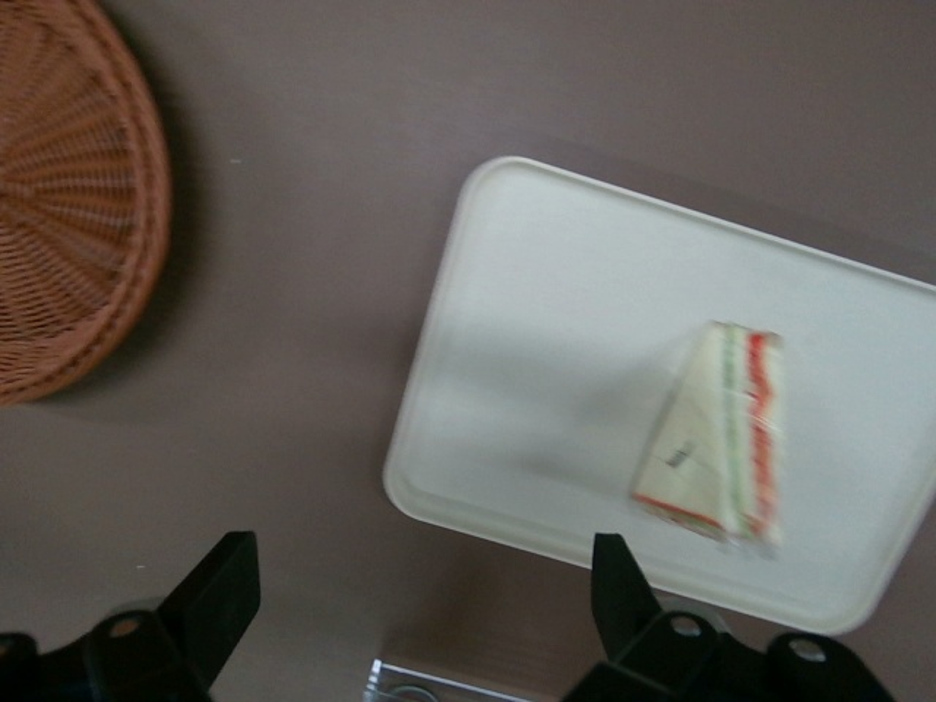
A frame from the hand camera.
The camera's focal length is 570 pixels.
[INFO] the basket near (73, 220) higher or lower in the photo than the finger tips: higher
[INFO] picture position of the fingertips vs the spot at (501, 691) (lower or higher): higher
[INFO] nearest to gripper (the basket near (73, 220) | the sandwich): sandwich
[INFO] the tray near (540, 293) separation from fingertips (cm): 25.3
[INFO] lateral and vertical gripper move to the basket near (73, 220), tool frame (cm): left 25.7, then up 10.8
